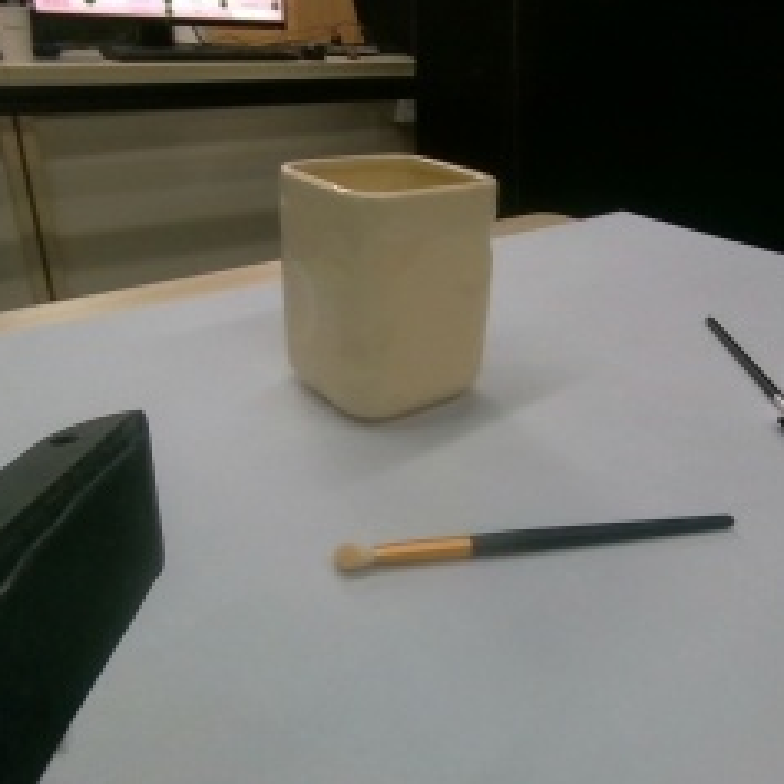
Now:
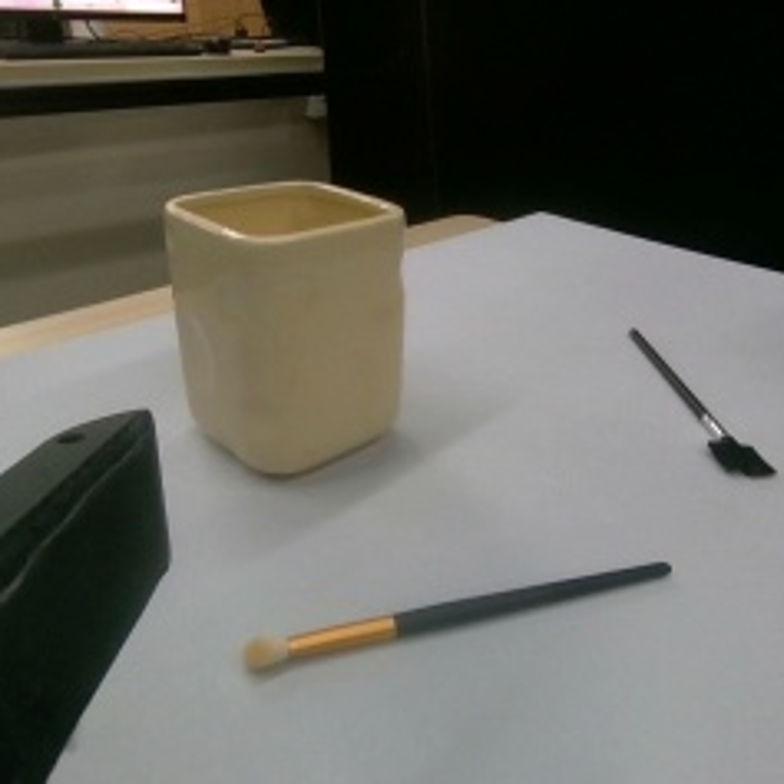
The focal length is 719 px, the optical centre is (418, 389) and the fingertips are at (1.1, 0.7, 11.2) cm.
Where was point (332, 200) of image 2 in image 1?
[431, 172]
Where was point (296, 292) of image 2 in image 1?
[395, 246]
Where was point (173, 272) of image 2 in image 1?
[284, 226]
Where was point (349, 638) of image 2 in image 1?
[429, 552]
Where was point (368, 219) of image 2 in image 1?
[465, 184]
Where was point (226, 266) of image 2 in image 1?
[334, 218]
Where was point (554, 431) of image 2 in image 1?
[626, 400]
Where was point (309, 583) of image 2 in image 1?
[392, 508]
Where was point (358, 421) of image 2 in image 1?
[443, 376]
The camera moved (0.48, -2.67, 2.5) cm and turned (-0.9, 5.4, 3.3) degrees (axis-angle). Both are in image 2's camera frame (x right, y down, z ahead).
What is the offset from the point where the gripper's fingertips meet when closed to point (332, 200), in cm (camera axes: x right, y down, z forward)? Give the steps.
Match in image 1: (431, 172)
Lens distortion: small
Without the rotation = (431, 172) rotated by (0.9, -5.4, -3.3) degrees = (350, 160)
Disparity in y = 160 - 200 = -40 px
Pixels from centre = 160 - 389 = -229 px
Depth = (focal length · move down - pixels from centre · move ahead) / disparity = (719 · (-2.67) - (-229) · 2.5) / (-40) = (-1919.73 - (-572.5)) / (-40) = -1347.23 / (-40) = 33.7 cm
Right of the camera = (x - centre x) · depth / focal length = (332 - 418) · 33.7 / 719 = -4.0 cm
Down from the camera = (y - centre y) · depth / focal length = (200 - 389) · 33.7 / 719 = -8.9 cm
Offset = (right, down, depth) - fingertips = (-4.0, -8.9, 33.7) - (1.1, 0.7, 11.2) = (-5.1, -9.6, 22.5) cm
Would closing now pinch that exact spot? no
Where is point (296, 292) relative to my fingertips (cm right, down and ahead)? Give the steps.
Match in image 1: (395, 246)
Lens distortion: small
Without the rotation = (395, 246) rotated by (0.9, -5.4, -3.3) degrees = (318, 237)
Disparity in y = 237 - 292 = -55 px
Pixels from centre = 237 - 389 = -152 px
Depth = (focal length · move down - pixels from centre · move ahead) / disparity = (719 · (-2.67) - (-152) · 2.5) / (-55) = (-1919.73 - (-380)) / (-55) = -1539.73 / (-55) = 28.0 cm
Right of the camera = (x - centre x) · depth / focal length = (296 - 418) · 28.0 / 719 = -4.8 cm
Down from the camera = (y - centre y) · depth / focal length = (292 - 389) · 28.0 / 719 = -3.8 cm
Offset = (right, down, depth) - fingertips = (-4.8, -3.8, 28.0) - (1.1, 0.7, 11.2) = (-5.9, -4.5, 16.8) cm
Would closing now pinch that exact spot? no
